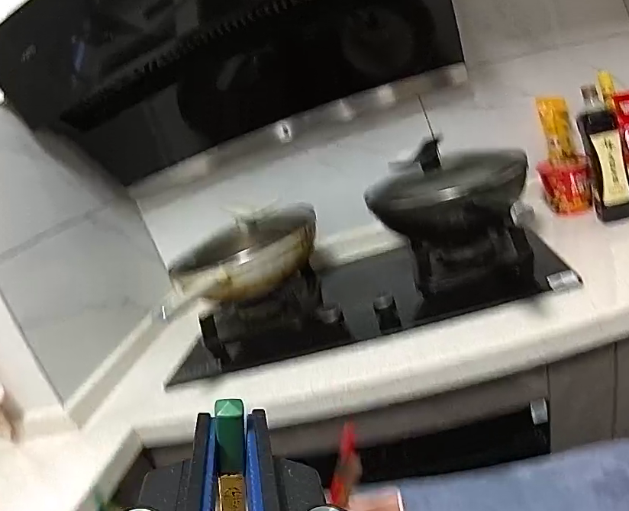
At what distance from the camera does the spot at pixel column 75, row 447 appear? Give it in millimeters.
About 708mm.
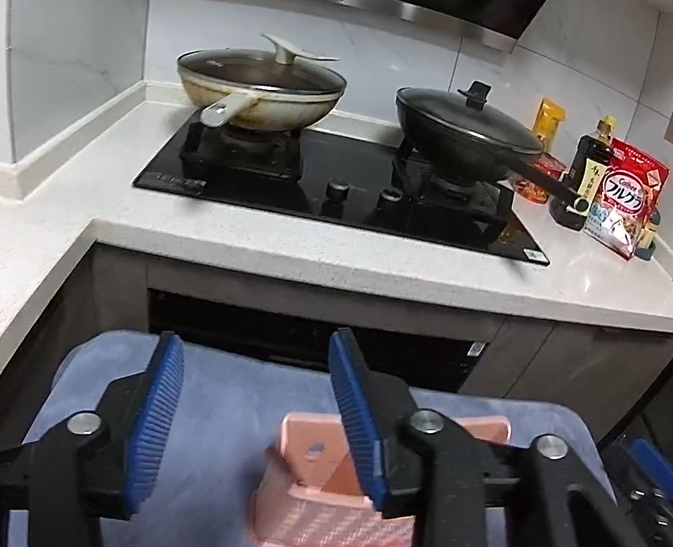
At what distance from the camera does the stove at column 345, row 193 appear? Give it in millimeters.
About 711mm.
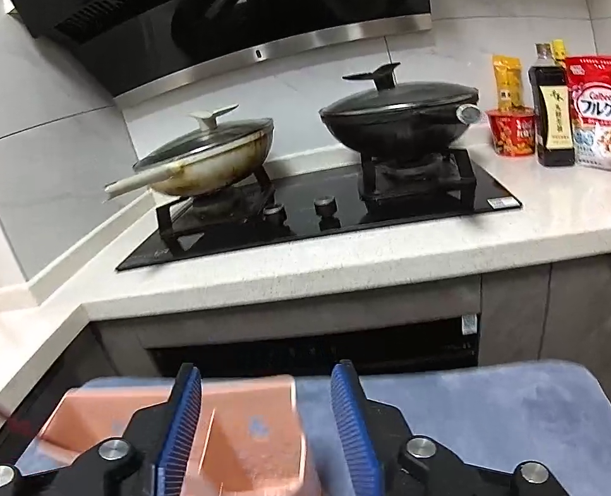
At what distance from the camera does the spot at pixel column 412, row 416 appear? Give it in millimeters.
About 350mm.
